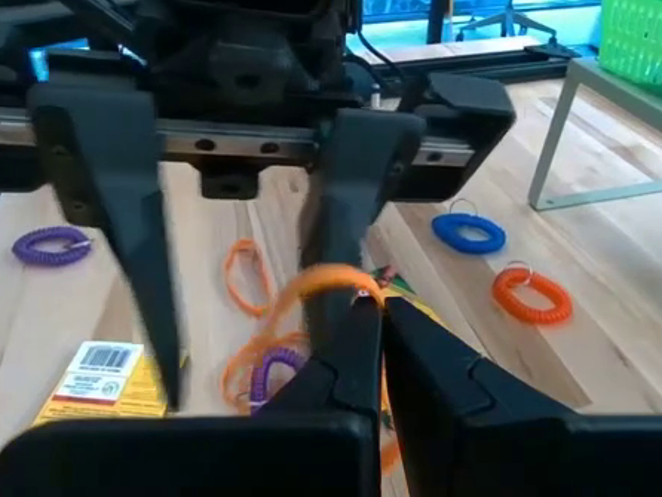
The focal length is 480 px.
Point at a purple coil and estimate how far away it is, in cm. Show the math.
Position in the image: (28, 248)
Endpoints: (12, 246), (89, 246)
Size in the image = 89 - 12 = 77 px
Actual size: about 6.1 cm
Distance from the camera = focal length * actual size / size in the image = 480 * 6.1 / 77 = 38.0 cm
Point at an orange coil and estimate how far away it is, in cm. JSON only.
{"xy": [514, 276], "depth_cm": 36.3}
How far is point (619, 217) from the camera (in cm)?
43.1
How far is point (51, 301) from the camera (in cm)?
35.0
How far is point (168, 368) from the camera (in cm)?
11.1
